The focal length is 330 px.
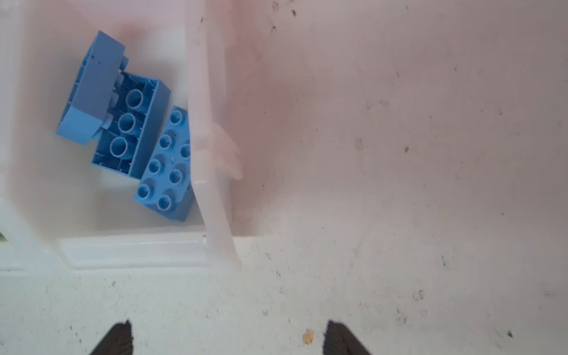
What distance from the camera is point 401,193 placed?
0.20 metres

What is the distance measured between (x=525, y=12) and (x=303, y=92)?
0.429 feet

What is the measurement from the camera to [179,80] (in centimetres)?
22.7

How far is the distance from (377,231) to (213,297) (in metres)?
0.11

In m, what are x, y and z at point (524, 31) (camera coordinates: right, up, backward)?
(0.135, 0.079, -0.211)

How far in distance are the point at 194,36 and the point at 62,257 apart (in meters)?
0.14

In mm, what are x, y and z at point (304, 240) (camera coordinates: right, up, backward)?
(10, -35, -206)

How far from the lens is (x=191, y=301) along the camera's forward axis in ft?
0.68

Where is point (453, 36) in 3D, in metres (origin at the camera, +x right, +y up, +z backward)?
(0.099, 0.081, -0.215)

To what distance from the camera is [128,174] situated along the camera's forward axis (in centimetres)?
19.6

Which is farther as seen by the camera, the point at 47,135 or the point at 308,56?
the point at 308,56

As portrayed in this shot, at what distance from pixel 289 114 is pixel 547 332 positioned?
0.17 m

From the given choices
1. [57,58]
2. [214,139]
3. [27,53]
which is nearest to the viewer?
[214,139]

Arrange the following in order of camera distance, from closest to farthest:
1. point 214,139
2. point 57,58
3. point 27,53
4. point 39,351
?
point 214,139 → point 27,53 → point 57,58 → point 39,351

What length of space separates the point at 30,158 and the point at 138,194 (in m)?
0.06

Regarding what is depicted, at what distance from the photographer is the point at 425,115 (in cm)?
21.0

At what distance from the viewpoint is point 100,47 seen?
0.620 ft

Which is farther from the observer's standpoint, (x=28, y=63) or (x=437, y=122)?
(x=437, y=122)

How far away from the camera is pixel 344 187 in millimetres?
208

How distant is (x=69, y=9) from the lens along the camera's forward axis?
0.19 metres

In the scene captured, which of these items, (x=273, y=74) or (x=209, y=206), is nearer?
(x=209, y=206)

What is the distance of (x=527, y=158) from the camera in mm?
202
